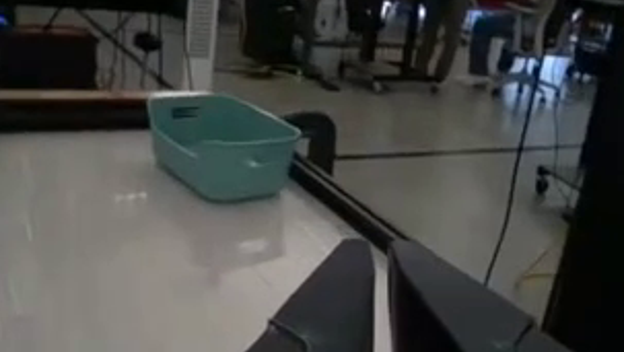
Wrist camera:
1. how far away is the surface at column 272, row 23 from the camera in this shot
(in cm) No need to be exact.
452
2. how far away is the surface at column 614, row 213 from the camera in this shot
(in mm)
1548
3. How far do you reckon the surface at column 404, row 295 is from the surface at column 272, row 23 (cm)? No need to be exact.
456
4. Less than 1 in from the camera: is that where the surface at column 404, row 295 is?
no
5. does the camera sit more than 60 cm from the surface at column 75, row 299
no
